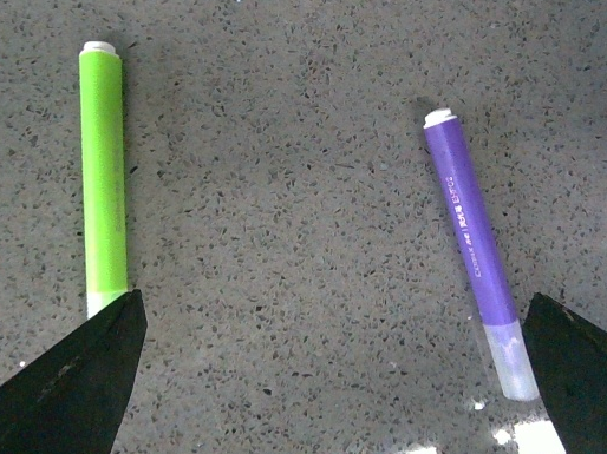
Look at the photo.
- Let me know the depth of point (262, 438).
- Looks like 20.1 centimeters.
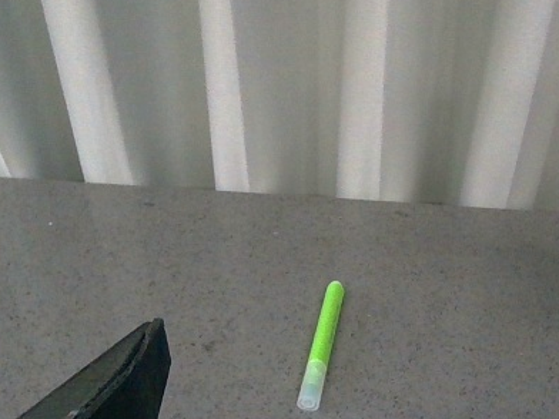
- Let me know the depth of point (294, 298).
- Looks like 50.5 centimeters.
